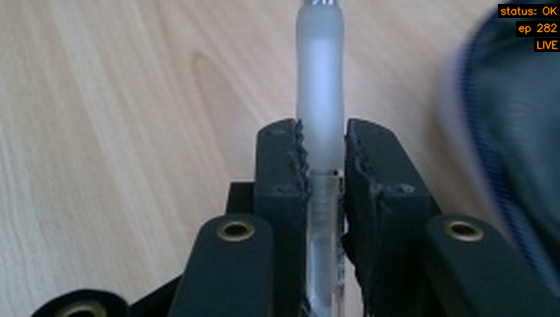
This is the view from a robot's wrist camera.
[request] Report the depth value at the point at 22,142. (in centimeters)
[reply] Approx. 16.7 cm.
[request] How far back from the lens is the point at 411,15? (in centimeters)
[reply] Approx. 19.1 cm.
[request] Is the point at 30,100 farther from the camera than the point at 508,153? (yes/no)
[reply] Yes.
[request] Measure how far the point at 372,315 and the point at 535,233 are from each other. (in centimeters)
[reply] Approx. 8.2 cm.
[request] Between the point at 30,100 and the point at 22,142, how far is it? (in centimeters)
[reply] Approx. 1.9 cm.
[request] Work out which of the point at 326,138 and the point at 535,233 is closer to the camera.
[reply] The point at 326,138.
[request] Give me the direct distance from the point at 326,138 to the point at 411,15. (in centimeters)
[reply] Approx. 12.0 cm.
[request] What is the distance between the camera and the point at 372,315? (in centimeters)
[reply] Approx. 8.0 cm.
